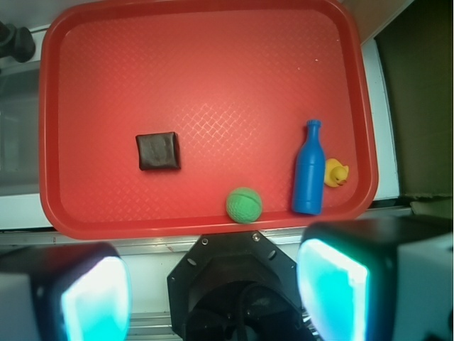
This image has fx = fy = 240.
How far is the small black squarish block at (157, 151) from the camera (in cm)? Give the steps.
Physical size ≈ 4.7 cm
Opposite edges: (138, 153), (178, 150)
Size in pixels = sqrt((178 - 138)^2 + (153 - 150)^2) = 40 px
Distance from the camera = focal length * physical size / size in pixels = 240 * 4.7 / 40 = 28.2 cm
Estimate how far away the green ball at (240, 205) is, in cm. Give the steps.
Physical size ≈ 4.0 cm
Opposite edges: (225, 205), (262, 205)
Size in pixels = 262 - 225 = 37 px
Distance from the camera = focal length * physical size / size in pixels = 240 * 4.0 / 37 = 25.9 cm
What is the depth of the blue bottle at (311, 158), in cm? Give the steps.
Physical size ≈ 11.1 cm
Opposite edges: (306, 214), (315, 119)
Size in pixels = sqrt((315 - 306)^2 + (214 - 119)^2) = 95 px
Distance from the camera = focal length * physical size / size in pixels = 240 * 11.1 / 95 = 28.0 cm
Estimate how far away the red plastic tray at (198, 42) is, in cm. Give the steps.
Physical size ≈ 41.5 cm
Opposite edges: (39, 122), (369, 108)
Size in pixels = sqrt((369 - 39)^2 + (122 - 108)^2) = 330 px
Distance from the camera = focal length * physical size / size in pixels = 240 * 41.5 / 330 = 30.2 cm
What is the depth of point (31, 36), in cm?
29.4
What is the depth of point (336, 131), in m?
0.30
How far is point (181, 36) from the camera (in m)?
0.30
